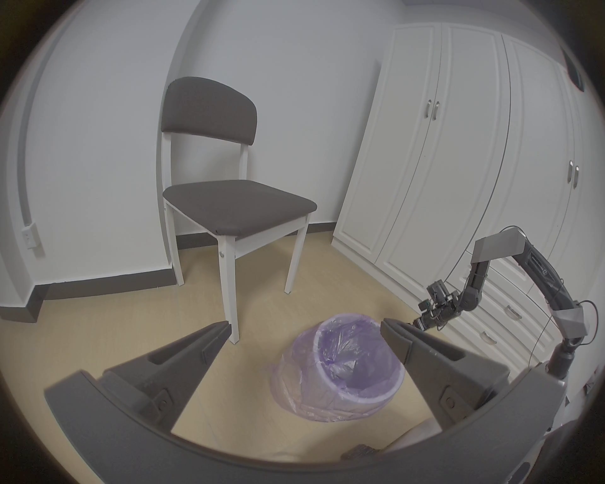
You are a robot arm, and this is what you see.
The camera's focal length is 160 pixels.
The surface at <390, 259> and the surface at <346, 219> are 41 cm apart.
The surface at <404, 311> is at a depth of 78 cm.
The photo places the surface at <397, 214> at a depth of 83 cm.
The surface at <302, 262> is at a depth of 100 cm.
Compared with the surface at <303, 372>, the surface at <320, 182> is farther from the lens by 89 cm.
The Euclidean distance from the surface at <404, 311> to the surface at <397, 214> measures 55 cm.
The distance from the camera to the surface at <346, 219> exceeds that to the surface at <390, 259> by 22 cm.
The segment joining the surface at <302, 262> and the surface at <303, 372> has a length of 73 cm.
